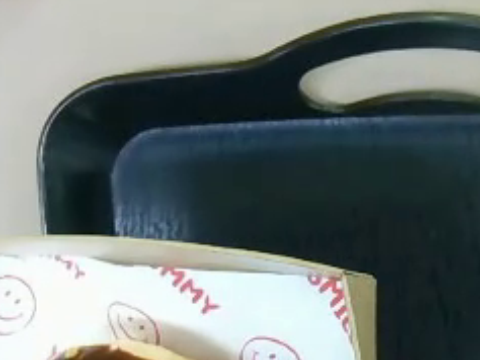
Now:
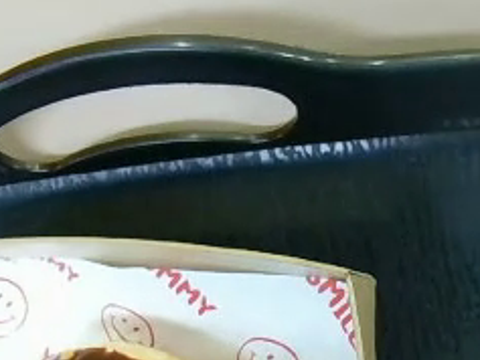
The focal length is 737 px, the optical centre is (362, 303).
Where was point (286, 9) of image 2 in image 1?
out of view
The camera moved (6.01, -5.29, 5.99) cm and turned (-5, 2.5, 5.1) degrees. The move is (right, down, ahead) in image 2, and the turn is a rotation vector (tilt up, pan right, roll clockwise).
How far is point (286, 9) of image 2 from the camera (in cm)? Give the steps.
In image 1: out of view, so can't triangulate
Estimated depth ≈ 18.2 cm
